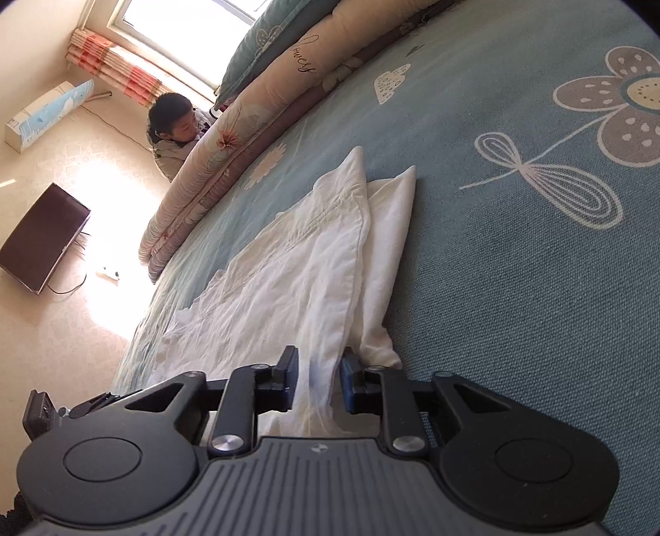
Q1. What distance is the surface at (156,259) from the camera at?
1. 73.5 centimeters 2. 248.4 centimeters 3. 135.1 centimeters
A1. 3

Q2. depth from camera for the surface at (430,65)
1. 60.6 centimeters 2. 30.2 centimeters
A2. 2

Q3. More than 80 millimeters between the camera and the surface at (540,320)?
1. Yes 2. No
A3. 1

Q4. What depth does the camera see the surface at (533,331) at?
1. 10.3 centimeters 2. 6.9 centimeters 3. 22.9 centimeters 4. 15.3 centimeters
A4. 1

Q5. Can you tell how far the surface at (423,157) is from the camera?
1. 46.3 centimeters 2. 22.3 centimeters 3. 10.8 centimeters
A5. 2

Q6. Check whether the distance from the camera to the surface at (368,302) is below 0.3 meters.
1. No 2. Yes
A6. 2

